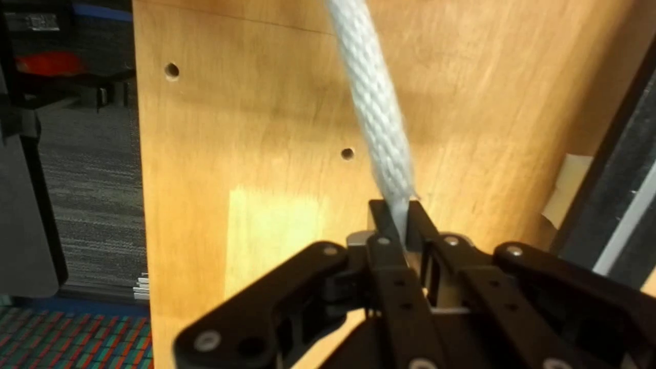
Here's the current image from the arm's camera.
- What's the depth to the surface at (638, 218) (cm)? Reply in plain English.
- The depth is 23.8 centimetres.
- Estimate the camera's range to the surface at (45, 261). Give it in cm. Reply in plain English.
- Approximately 32.9 centimetres.
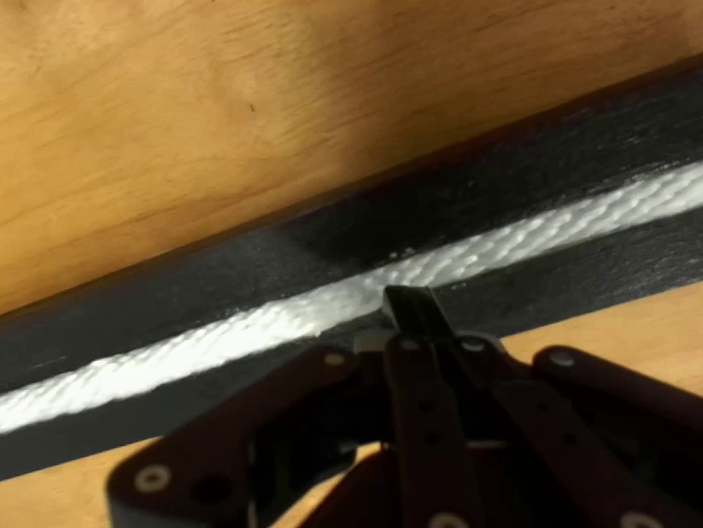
- What's the depth to the black bar at (137, 312) (cm)? Reply in plain English.
- The depth is 18.5 centimetres.
- Estimate the camera's range to the surface at (667, 50). Give it in cm. Reply in plain English.
- Approximately 19.8 centimetres.
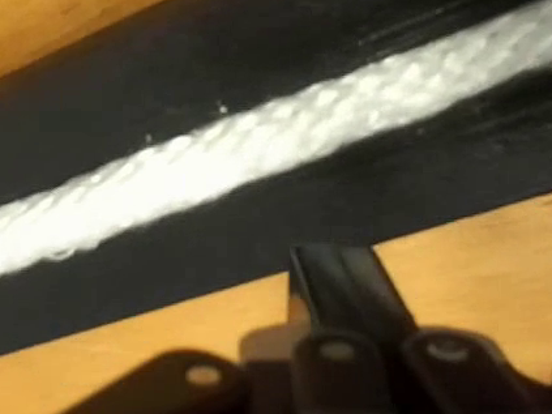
- What's the depth to the black bar at (504, 139) (cm)? Reply in plain English.
- The depth is 20.0 centimetres.
- Estimate the camera's range to the surface at (384, 132). Give it in cm. Reply in plain English.
- Approximately 20.4 centimetres.
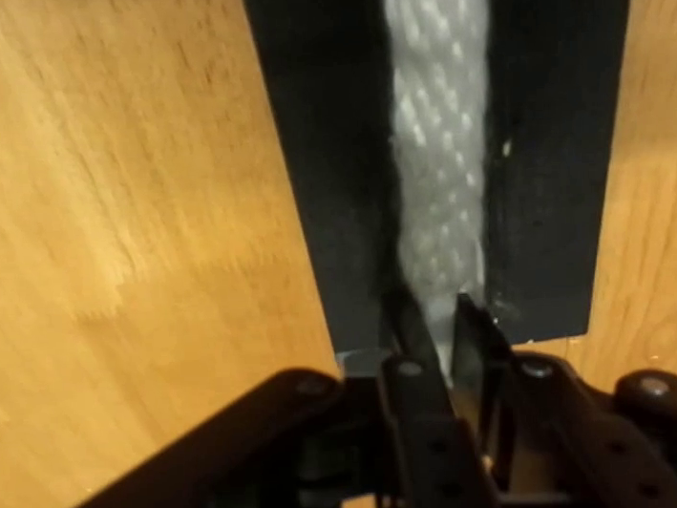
- What's the depth to the surface at (648, 12) (cm)? Reply in plain English.
- The depth is 19.0 centimetres.
- Estimate the camera's range to the surface at (105, 102). Give it in cm. Reply in plain English.
- Approximately 20.2 centimetres.
